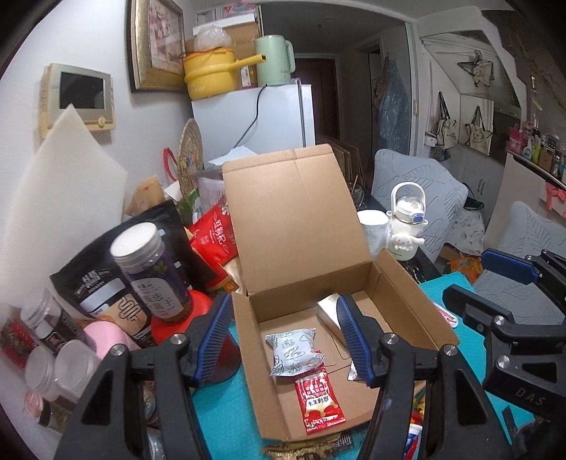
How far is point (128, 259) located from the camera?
0.17 m

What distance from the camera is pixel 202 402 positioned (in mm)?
268

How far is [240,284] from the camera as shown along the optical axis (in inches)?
14.93

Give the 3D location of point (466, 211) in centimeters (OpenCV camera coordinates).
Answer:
(145.7, -22.1, 125.0)

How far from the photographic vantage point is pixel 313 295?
1.265 feet

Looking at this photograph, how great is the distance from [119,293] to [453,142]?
241.5 cm

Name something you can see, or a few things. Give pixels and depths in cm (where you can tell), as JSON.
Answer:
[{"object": "red sachet", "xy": [320, 403], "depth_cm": 25.2}, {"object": "open cardboard box", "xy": [414, 311], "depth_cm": 27.6}, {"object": "purple-labelled jar", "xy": [149, 272], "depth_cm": 18.5}, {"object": "black pouch", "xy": [92, 283]}, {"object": "white patterned packet", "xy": [295, 350], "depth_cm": 28.8}]

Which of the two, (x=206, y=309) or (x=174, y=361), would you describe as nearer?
(x=174, y=361)

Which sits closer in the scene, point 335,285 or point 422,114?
point 335,285

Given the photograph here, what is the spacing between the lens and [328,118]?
10.909ft

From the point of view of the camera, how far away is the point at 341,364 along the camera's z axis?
1.015ft

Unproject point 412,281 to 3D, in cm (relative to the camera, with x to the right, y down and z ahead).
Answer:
(20.1, 6.5, 28.6)

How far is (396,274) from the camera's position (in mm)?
320

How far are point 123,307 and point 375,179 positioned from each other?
902 mm

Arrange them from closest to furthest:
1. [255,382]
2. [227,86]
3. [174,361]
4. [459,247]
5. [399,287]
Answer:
[174,361] → [255,382] → [399,287] → [227,86] → [459,247]

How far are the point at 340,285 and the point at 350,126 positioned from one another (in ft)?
11.43

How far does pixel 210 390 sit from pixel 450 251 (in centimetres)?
165.1

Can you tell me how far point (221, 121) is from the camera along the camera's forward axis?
30.91 inches
